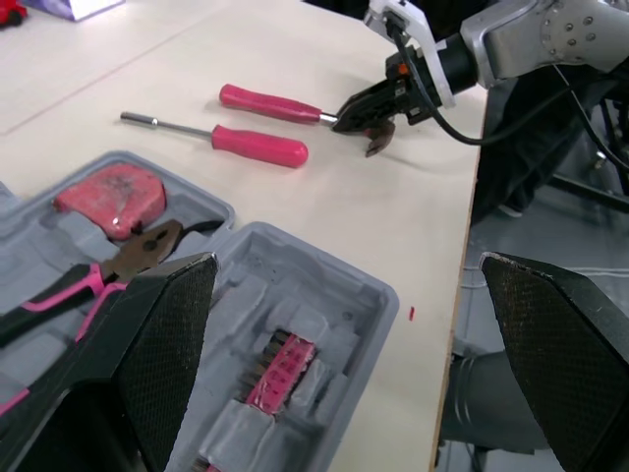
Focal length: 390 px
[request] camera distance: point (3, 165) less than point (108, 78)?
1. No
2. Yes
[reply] 2. Yes
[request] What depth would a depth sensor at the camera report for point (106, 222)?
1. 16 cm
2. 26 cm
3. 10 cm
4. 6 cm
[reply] 2. 26 cm
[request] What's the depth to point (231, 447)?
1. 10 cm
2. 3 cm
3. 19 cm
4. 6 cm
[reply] 3. 19 cm
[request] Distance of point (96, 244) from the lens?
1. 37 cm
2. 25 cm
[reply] 2. 25 cm
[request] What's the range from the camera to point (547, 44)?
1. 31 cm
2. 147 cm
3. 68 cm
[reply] 1. 31 cm
